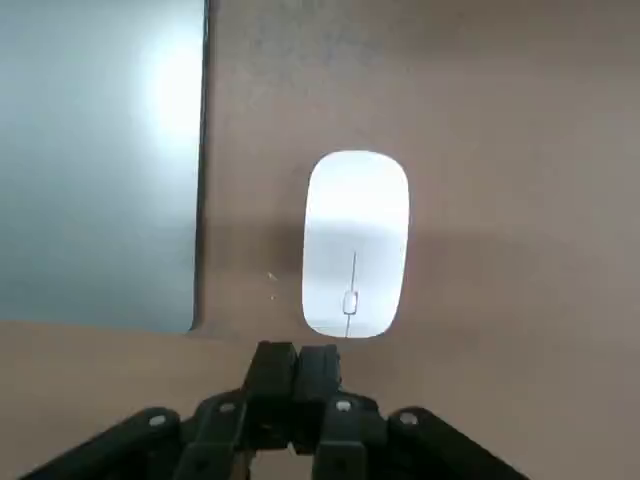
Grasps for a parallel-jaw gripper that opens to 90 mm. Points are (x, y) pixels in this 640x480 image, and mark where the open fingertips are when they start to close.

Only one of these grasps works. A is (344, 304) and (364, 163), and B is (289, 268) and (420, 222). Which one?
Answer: B

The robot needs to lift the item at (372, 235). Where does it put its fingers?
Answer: [[286, 243], [420, 246]]

